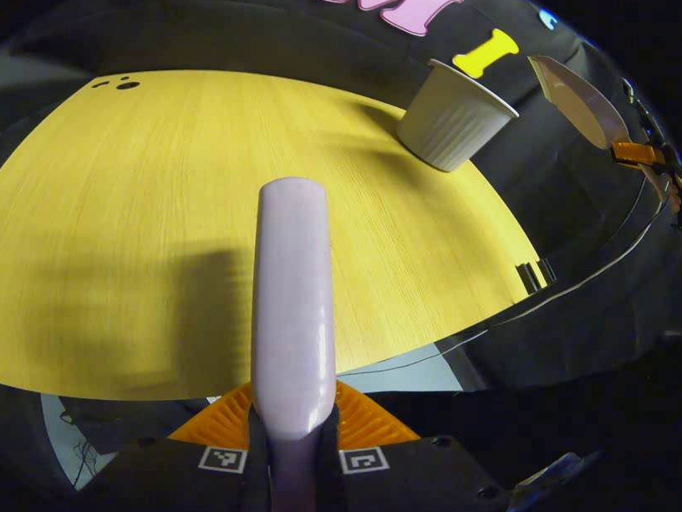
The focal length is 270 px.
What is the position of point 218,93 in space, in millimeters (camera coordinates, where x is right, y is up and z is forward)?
(-219, 368, 392)

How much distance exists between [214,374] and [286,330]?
0.12 metres

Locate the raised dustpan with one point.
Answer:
(578, 106)

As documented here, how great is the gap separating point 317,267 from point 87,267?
0.696 ft

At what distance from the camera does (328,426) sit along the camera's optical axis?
87mm

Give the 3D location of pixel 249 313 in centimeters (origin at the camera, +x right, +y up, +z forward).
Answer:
(-7.6, -5.5, 21.0)

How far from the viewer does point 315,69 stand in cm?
54.0

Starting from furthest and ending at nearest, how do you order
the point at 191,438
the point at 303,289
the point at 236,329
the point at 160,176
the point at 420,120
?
the point at 420,120 → the point at 160,176 → the point at 236,329 → the point at 303,289 → the point at 191,438

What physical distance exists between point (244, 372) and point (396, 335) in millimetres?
158

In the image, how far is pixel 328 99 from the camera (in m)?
0.55

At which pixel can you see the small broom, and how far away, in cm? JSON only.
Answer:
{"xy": [292, 290], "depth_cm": 11.3}

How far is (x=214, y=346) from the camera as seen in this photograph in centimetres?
18.1

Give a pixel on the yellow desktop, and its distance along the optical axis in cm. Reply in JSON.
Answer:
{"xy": [107, 207], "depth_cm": 19.2}

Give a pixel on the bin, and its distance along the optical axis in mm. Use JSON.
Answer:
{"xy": [455, 120], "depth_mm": 414}

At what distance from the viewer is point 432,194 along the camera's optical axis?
464 millimetres

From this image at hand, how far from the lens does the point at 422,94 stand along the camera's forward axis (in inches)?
17.74

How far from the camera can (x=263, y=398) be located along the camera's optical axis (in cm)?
9.1

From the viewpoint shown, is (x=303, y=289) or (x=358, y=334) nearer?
(x=303, y=289)

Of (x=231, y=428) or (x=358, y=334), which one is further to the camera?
(x=358, y=334)

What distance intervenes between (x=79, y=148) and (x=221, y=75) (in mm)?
412

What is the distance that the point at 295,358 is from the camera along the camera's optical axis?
10.0 centimetres
